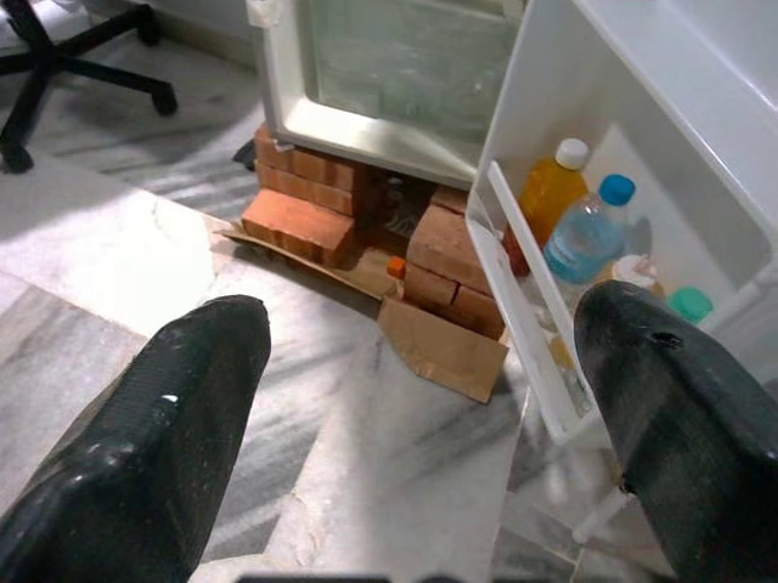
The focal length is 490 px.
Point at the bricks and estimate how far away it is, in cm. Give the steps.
Location: (303, 208)
Opposite edges: (248, 207), (348, 246)
Size in pixels = √((348 - 248)² + (246 - 207)²) = 107 px
Real size ≈ 20.5 cm
Depth = focal length · real size / size in pixels = 490 · 20.5 / 107 = 93.9 cm
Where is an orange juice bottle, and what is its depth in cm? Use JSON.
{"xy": [546, 198], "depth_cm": 50.2}
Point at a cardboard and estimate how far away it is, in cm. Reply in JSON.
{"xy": [444, 351], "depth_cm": 83.4}
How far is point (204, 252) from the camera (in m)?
0.95
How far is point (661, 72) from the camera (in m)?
0.33
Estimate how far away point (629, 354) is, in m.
0.08
